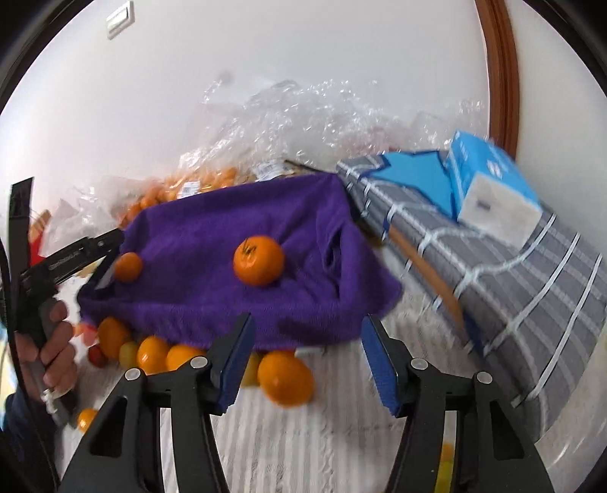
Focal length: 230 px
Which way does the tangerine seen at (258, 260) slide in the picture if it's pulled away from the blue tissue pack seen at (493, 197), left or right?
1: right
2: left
2
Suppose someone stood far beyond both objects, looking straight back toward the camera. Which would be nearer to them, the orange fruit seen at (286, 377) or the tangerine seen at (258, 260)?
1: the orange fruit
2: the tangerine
2
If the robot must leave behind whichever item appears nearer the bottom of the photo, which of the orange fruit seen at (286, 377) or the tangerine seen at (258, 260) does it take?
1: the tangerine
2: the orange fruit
1
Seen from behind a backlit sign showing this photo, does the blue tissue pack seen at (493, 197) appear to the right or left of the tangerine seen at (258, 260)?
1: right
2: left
2
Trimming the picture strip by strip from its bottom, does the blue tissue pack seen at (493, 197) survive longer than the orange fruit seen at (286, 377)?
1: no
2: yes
2
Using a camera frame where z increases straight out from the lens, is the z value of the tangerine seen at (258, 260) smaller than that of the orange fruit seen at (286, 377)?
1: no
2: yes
1
